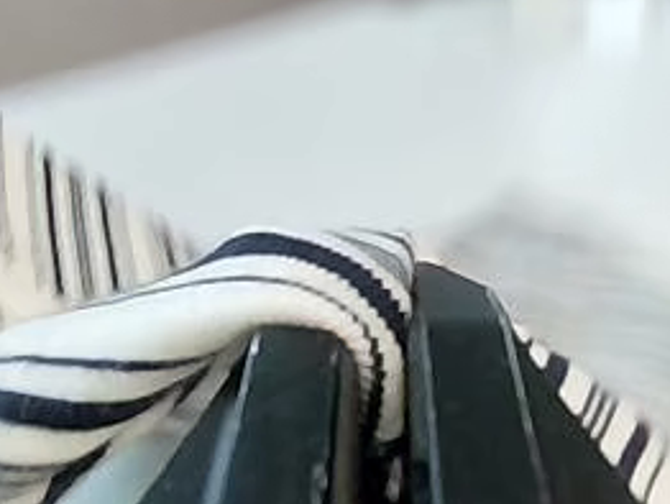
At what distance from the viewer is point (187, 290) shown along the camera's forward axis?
0.283ft

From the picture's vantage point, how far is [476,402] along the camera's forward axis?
0.067 metres

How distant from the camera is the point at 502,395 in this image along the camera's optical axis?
0.068 meters

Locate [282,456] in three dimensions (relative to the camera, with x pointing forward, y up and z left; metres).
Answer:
(0.064, -0.017, 0.004)

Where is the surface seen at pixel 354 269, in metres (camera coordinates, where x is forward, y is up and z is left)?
(0.084, -0.002, -0.002)

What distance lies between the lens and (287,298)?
8.1 centimetres

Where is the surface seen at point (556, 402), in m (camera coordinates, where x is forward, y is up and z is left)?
(0.070, -0.014, -0.020)

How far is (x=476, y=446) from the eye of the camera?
0.064m

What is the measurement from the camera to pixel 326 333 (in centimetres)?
7.9

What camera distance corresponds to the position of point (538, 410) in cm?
6.8

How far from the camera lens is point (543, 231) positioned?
1.383 feet

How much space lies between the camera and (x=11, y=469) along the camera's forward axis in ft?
0.320
